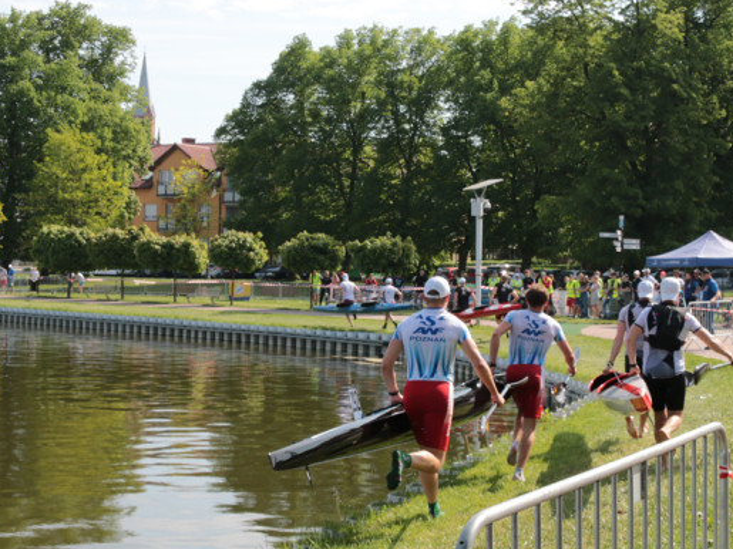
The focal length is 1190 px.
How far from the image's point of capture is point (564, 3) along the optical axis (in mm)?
55200

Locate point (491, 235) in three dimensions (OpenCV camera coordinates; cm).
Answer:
(661, -208, 6311)

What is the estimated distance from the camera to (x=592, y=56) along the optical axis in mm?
52905

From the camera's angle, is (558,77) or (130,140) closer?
(558,77)

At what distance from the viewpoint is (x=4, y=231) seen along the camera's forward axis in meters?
73.2

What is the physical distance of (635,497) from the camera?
4768 millimetres

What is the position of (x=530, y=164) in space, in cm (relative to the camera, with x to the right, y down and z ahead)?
(871, -589, 6363)

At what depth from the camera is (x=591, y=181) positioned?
50.9 meters

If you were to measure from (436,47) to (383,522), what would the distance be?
59.9m

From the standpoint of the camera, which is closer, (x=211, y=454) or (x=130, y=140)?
(x=211, y=454)

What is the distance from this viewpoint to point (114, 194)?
69.1 meters

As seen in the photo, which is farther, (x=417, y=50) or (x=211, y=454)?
(x=417, y=50)

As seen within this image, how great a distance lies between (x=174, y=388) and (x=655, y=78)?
30034 millimetres

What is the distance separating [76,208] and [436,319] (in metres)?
60.5

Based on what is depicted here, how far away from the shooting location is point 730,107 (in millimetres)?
51562

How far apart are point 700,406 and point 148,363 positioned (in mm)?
20274

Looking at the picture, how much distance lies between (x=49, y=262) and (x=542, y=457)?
50.4m

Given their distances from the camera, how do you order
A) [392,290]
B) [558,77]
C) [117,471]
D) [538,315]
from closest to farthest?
1. [538,315]
2. [117,471]
3. [392,290]
4. [558,77]

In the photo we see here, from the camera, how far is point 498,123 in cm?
6401

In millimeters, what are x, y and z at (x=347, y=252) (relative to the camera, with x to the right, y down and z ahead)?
(-872, -1036, 55552)

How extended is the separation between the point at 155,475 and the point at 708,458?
11.6 metres

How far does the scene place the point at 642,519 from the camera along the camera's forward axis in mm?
4904

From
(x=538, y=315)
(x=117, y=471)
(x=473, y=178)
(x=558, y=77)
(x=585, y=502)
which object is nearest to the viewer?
(x=585, y=502)
